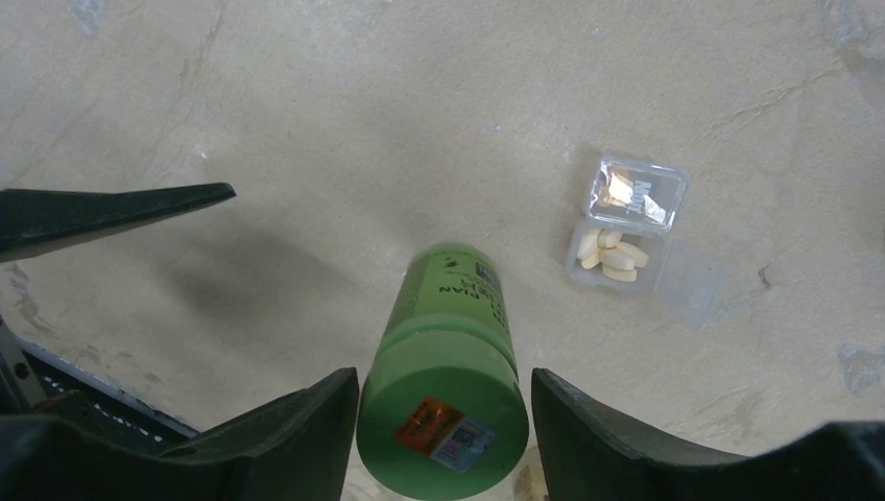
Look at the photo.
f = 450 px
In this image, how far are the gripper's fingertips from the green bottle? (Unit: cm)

2.8 cm

